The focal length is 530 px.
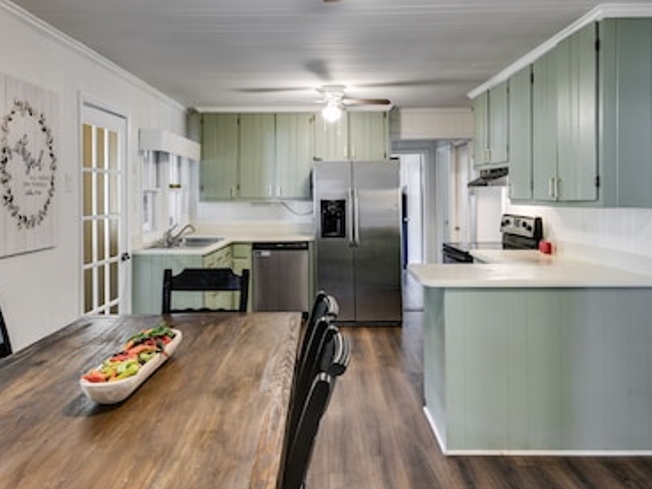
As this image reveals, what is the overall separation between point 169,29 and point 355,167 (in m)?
2.75

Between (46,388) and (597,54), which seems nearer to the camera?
(46,388)

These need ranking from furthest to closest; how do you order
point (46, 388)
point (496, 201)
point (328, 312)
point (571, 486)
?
point (496, 201) → point (571, 486) → point (328, 312) → point (46, 388)

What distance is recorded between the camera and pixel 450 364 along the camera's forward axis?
2806mm

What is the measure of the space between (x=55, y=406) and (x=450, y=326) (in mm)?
1907

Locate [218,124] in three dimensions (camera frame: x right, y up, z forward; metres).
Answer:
(-1.15, 1.29, 5.58)

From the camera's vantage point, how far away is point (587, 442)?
2866mm

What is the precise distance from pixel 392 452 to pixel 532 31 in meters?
2.46

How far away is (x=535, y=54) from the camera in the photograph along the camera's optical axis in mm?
3457

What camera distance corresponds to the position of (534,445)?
9.40ft

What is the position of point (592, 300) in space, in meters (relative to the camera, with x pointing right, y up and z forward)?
(1.36, -0.27, 2.79)

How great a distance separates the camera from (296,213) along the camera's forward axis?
234 inches

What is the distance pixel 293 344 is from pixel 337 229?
3.37 meters

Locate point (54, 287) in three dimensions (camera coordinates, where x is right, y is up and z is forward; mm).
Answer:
(-1522, -233, 2983)

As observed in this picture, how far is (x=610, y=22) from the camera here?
266cm

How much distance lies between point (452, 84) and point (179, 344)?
135 inches

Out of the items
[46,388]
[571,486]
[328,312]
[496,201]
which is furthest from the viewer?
[496,201]

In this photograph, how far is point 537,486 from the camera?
102 inches

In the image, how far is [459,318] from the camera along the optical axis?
2782 mm

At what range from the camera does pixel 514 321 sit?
9.20 feet

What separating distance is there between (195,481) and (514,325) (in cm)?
211

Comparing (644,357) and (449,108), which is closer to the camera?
(644,357)
